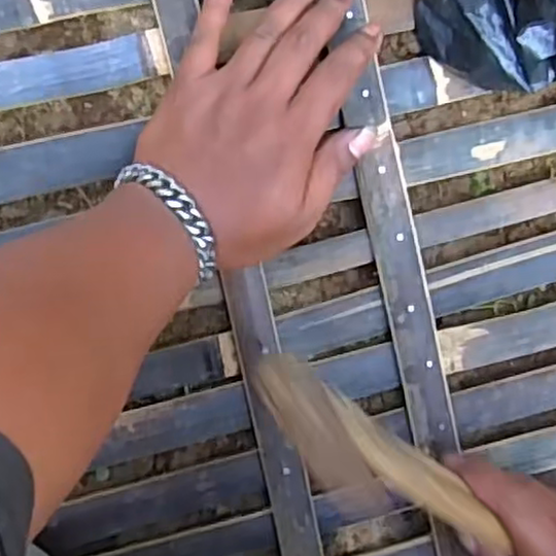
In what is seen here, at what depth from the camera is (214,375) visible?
44.4cm

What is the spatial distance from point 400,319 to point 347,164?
11.0 cm

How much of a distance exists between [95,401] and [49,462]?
0.120 feet

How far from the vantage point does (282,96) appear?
1.193 ft

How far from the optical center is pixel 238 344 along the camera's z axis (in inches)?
17.16

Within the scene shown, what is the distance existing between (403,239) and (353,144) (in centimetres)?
7.7

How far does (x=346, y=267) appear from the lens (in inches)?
17.42

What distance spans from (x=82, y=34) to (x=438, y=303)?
0.267 metres

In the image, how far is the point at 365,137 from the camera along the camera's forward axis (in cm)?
38.3

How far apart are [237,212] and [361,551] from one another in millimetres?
252

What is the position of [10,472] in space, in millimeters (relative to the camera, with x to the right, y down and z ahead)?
(-68, 47, 193)

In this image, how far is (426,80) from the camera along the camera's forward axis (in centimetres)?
42.1

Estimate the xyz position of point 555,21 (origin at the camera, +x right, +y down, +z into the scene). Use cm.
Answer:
(14.2, -13.1, 35.3)

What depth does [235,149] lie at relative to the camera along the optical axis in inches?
14.36

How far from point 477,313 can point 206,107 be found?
0.222m

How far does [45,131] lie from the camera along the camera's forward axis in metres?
0.415

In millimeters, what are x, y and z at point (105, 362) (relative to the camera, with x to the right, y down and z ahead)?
(-60, 28, 259)

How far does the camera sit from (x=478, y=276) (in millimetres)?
454
